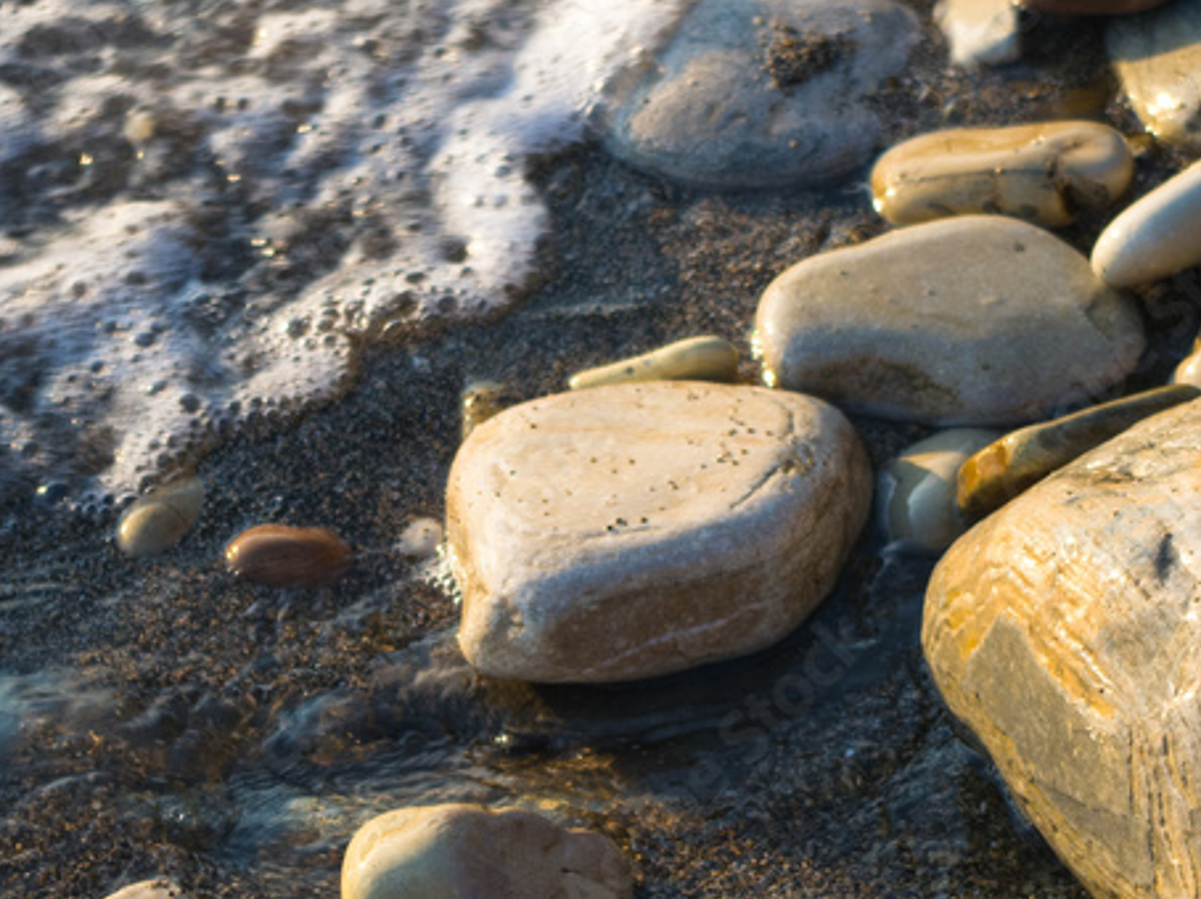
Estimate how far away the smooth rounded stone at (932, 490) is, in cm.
300.2
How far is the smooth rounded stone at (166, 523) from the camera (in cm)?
316.4
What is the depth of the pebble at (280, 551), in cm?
306.2
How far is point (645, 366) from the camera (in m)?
3.217
